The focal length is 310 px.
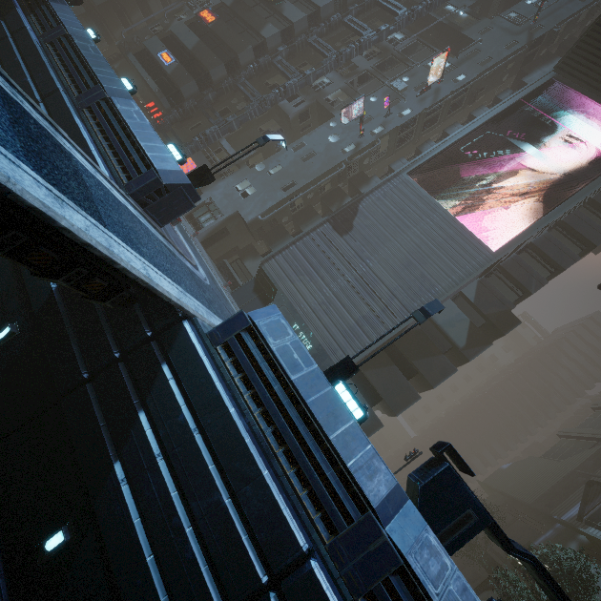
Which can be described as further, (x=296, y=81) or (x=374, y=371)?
(x=296, y=81)

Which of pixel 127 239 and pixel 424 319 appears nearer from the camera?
pixel 127 239

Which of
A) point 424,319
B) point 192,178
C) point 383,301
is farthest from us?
point 383,301

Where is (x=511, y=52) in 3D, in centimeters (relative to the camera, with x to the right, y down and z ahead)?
(1866, -2185, 2704)

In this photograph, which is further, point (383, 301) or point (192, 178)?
point (383, 301)

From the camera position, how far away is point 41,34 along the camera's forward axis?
49.4 ft

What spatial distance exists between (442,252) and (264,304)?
12.1 m

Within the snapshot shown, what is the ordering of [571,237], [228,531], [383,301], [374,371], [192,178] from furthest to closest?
[571,237] > [374,371] > [383,301] > [192,178] > [228,531]

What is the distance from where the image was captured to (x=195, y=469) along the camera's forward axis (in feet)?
21.7

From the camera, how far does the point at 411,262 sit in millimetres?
19602

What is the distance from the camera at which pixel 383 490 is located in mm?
6673

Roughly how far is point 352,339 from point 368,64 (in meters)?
27.1

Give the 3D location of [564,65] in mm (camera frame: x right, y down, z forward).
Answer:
(19974, -17793, 23160)

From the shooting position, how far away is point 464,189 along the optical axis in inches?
1678

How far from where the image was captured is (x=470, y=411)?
73.2 m

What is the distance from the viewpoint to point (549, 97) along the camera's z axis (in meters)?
27.5

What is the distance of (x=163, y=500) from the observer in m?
6.49

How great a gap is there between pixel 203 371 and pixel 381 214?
17.7 meters

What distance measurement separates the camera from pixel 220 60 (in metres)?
27.4

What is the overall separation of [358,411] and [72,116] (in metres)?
14.7

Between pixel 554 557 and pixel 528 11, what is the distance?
43614 millimetres

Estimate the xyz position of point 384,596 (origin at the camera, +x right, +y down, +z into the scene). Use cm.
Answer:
(161, 564, 577)

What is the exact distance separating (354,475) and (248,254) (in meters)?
20.7
